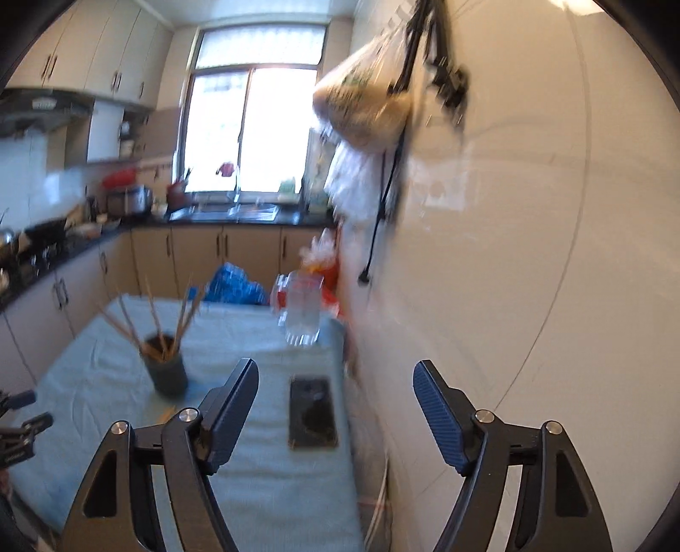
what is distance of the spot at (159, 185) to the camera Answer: 1.70 m
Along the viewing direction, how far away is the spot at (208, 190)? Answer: 1.90 m
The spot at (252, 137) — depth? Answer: 1.77 m
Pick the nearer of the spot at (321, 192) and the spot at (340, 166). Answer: the spot at (340, 166)
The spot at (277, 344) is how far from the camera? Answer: 0.60 m
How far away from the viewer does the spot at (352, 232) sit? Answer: 1.11 m
